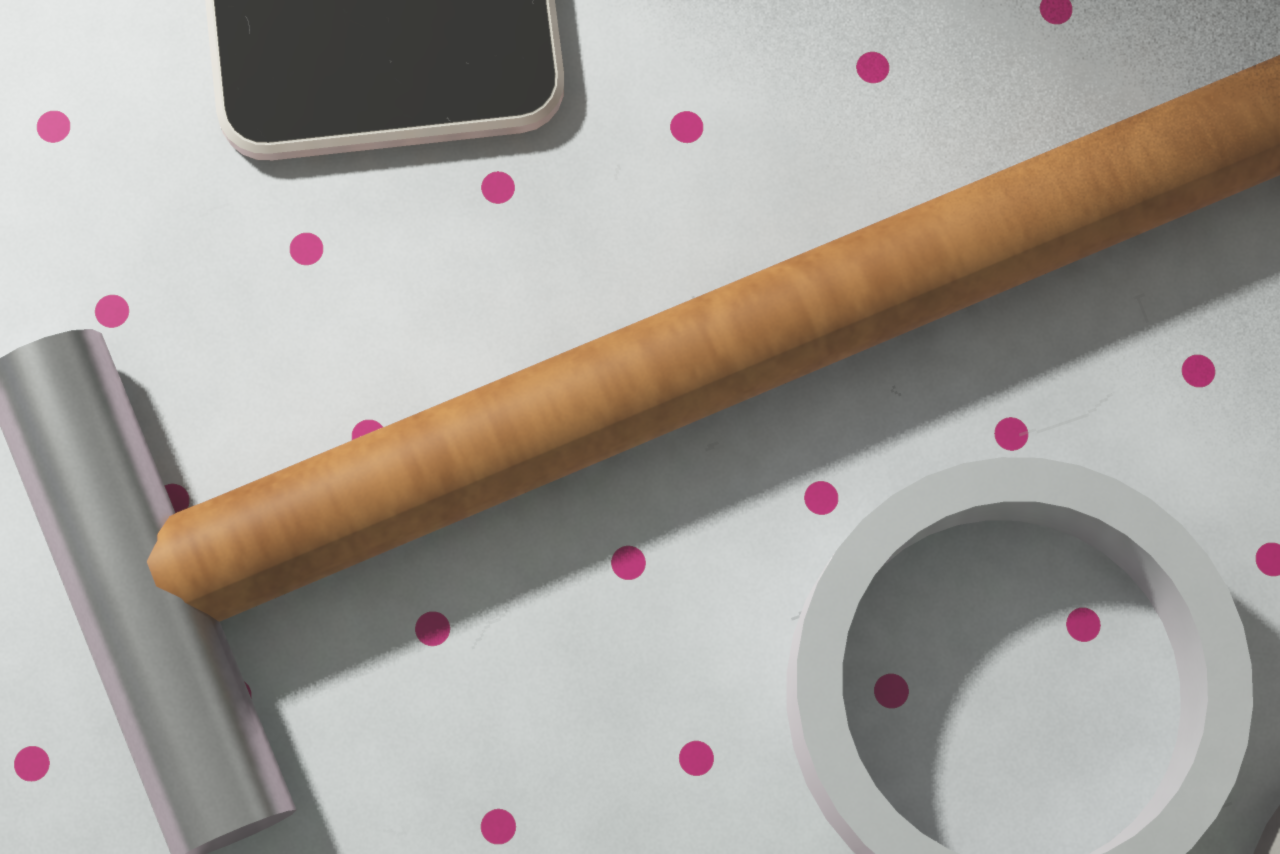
Question: How far into the scene is point (x=302, y=71), counting from the camera in centimetres?
Answer: roughly 59.2 cm

Question: how about point (x=292, y=447), is it farther than 40 cm from the camera
Write 1 for yes and 0 for no.
Answer: 1

Question: In this picture, how far from the camera is point (x=249, y=490) in centimetres?
Answer: roughly 55.9 cm

Question: Distance of point (x=249, y=490) relative to point (x=1240, y=631) in centimetres?
Answer: roughly 20.8 cm

Question: What's the distance from my viewpoint to point (x=1240, y=631) in centimetres?
Answer: roughly 55.8 cm

Question: Distance of point (x=415, y=83) from the lens in centimetres?
Answer: roughly 59.2 cm

